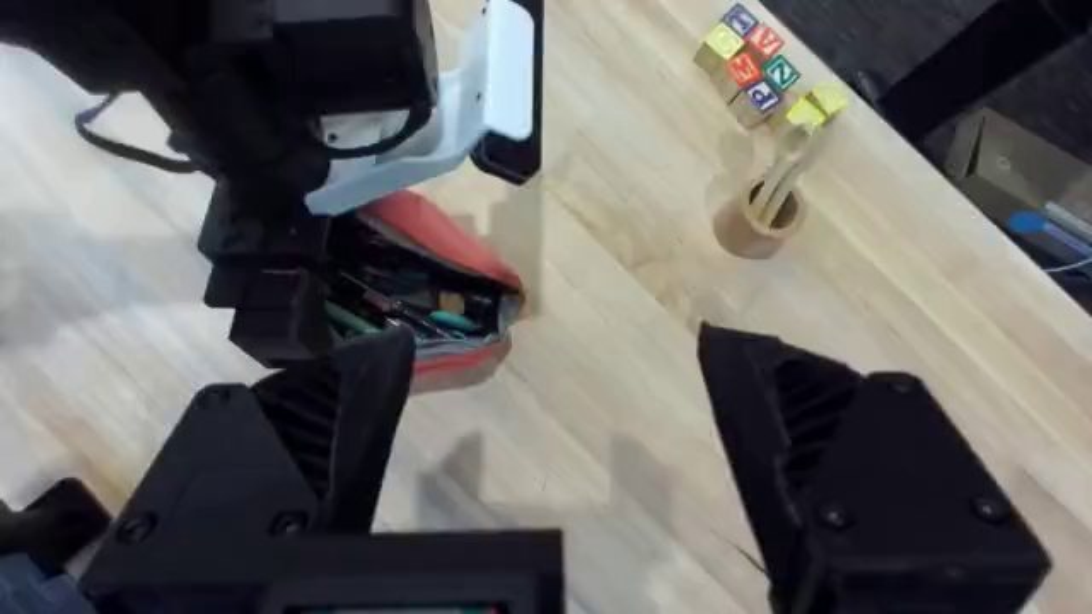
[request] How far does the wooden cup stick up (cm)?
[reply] 5.7
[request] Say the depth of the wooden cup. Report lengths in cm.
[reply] 53.3
